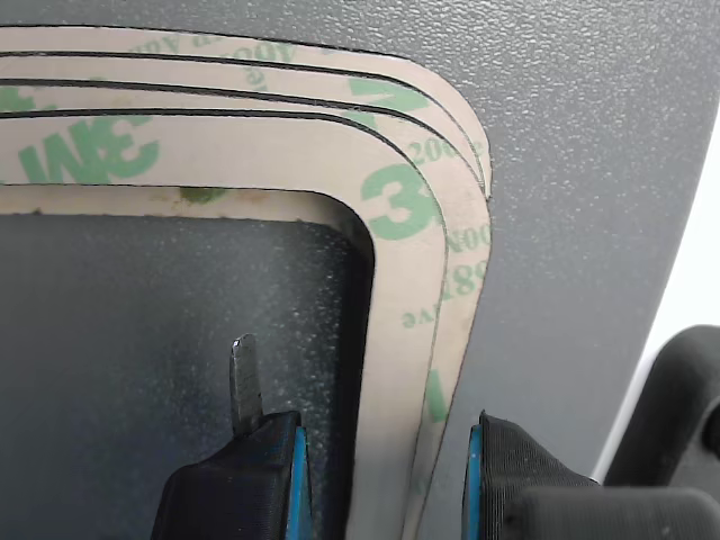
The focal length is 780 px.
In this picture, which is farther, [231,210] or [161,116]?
[231,210]

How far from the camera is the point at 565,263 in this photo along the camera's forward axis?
158 millimetres

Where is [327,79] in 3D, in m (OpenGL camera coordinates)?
(-0.007, 0.033, -0.120)

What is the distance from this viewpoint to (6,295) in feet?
0.49

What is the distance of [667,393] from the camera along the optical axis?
169 millimetres

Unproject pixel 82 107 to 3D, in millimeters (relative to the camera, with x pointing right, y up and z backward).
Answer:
(-45, 28, -109)

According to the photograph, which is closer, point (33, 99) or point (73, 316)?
point (33, 99)

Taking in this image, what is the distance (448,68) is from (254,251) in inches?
2.03

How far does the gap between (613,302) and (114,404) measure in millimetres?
113

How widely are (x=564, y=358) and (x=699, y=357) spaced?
0.110ft

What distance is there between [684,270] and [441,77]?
0.07 m

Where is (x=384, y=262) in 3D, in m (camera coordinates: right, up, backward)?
(0.002, 0.004, -0.121)

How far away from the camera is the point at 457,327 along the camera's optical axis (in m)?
0.13

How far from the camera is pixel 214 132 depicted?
0.359 ft

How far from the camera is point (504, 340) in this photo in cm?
16.5

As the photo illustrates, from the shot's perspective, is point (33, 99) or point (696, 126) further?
point (696, 126)

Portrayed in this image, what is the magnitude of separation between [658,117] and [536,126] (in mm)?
27

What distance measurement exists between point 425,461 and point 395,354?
0.03 m

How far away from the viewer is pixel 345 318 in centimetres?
15.8

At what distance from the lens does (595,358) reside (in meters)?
0.17

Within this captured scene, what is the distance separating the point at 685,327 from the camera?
6.71 inches
